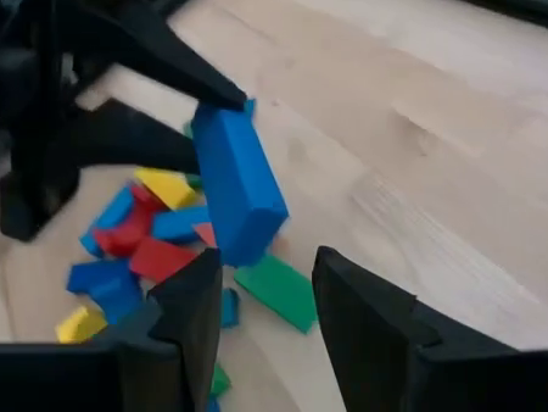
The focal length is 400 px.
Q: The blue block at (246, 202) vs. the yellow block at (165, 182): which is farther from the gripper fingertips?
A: The yellow block.
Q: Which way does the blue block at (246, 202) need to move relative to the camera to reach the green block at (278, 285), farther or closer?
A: Farther.
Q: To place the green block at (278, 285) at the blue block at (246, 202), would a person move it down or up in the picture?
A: Up.
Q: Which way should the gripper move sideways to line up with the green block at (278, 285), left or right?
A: Right.
